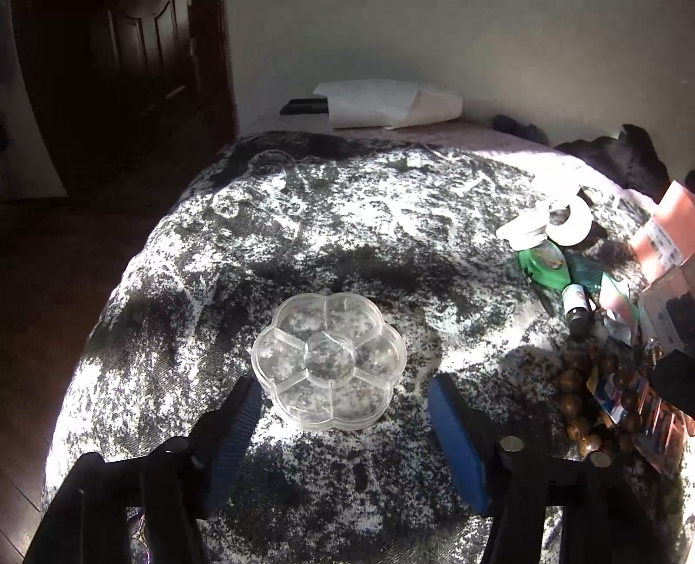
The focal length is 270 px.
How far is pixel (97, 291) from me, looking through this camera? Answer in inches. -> 33.5 inches
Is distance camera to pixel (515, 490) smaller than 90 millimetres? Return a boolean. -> true
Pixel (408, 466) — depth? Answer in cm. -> 17.0 centimetres
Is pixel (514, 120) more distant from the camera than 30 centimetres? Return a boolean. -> true
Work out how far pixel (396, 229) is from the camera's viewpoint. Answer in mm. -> 294 millimetres
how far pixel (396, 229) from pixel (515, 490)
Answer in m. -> 0.265 metres
